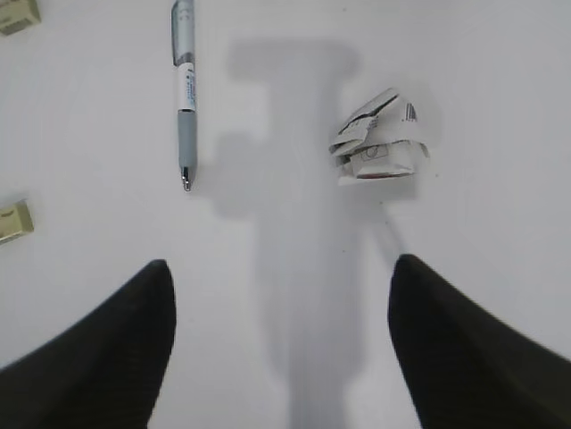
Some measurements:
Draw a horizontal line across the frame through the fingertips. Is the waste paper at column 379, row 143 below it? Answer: Nope.
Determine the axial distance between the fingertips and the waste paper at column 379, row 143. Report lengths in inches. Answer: 6.4 inches.
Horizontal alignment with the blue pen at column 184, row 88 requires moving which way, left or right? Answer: Left.
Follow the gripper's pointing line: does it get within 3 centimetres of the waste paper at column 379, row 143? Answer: Nope.
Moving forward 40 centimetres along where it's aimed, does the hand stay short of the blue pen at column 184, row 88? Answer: Nope.
